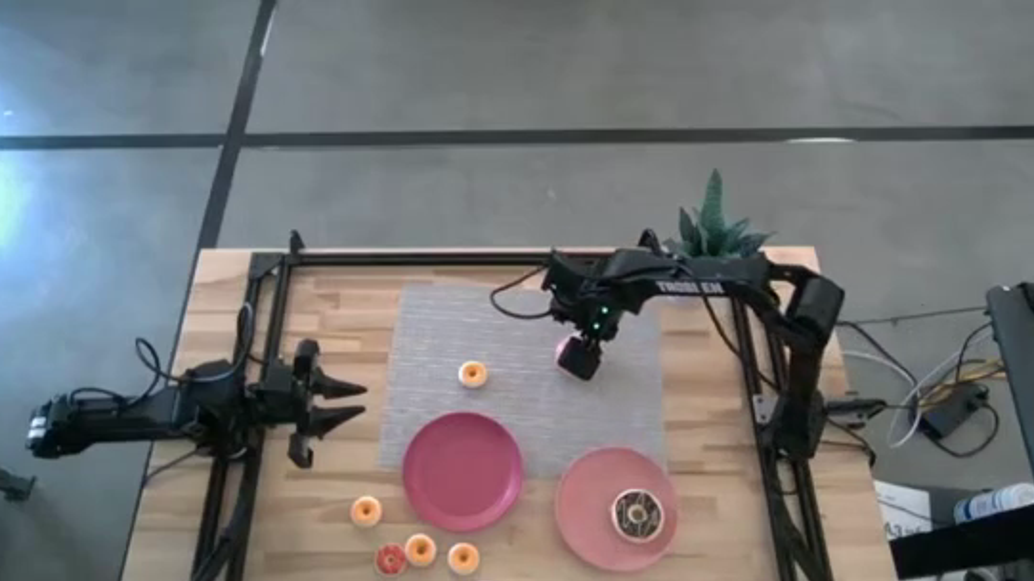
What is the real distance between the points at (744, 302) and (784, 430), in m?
0.284
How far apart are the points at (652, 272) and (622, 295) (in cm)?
5.5
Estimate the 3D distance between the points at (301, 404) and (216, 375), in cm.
12.9
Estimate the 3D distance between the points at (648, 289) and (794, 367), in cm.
21.6
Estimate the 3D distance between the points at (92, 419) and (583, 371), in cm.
72.3
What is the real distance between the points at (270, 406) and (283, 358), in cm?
7.0
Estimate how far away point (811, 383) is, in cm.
81.4
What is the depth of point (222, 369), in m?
0.797
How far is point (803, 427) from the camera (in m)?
0.888
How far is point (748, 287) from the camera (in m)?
0.716
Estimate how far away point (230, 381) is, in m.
0.791
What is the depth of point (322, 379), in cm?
88.1
